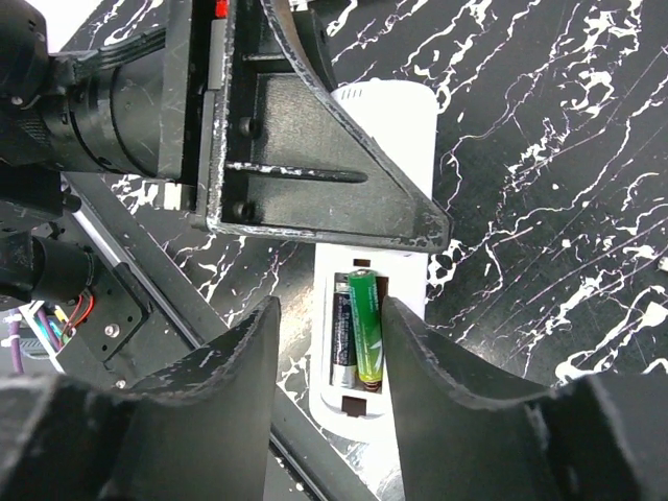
Question: The green battery at 362,279 — how far ahead of the fingertips along the approach axis, in inches? Leave out the unit.
Answer: 0.3

Question: Does the green battery at 362,279 lie on the left-hand or right-hand side of the gripper?
Answer: right

Question: How far are you from the small dark battery at 344,359? Measure from the fingertips. Answer in inches. Leave out the unit.
Answer: 0.9

